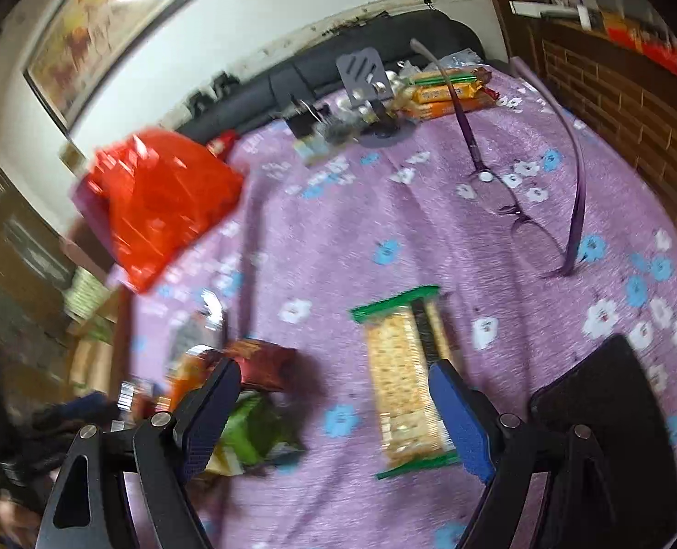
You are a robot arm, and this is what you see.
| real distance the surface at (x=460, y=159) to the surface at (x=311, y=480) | 12.0 inches. |
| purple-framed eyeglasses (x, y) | (x=522, y=206) |
